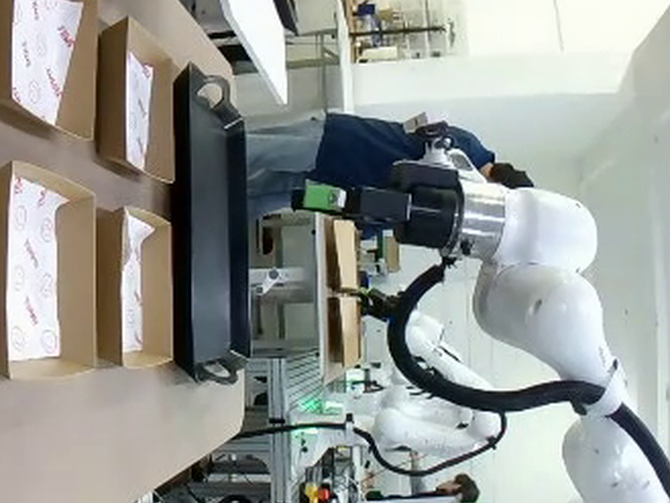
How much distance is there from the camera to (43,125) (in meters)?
0.571

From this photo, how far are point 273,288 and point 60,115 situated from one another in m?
2.120

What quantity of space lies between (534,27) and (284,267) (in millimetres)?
2951

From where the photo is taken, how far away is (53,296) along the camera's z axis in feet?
1.799

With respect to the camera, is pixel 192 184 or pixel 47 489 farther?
pixel 192 184

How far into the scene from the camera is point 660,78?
3.878m

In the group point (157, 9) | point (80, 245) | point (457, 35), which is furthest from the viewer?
point (457, 35)

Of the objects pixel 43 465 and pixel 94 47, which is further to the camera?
pixel 94 47

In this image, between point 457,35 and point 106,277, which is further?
point 457,35

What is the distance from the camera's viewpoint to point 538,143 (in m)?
5.018

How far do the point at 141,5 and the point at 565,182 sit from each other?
4.895m

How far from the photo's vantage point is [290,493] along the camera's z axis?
255.9 centimetres

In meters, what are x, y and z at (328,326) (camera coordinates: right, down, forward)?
(-0.020, 0.277, 2.711)

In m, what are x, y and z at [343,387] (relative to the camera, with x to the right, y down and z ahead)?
(0.040, 0.575, 3.091)

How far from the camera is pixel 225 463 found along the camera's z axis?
2695 millimetres

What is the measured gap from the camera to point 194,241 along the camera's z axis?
35.32 inches

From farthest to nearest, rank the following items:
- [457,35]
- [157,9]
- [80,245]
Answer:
[457,35]
[157,9]
[80,245]

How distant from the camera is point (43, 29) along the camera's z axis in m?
0.533

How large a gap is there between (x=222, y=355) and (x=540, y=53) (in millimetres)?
4231

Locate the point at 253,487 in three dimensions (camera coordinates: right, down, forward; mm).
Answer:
(-295, 881, 2648)

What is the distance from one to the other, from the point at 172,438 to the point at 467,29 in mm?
4446

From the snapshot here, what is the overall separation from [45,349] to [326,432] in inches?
92.14

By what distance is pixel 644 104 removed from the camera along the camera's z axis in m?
4.209
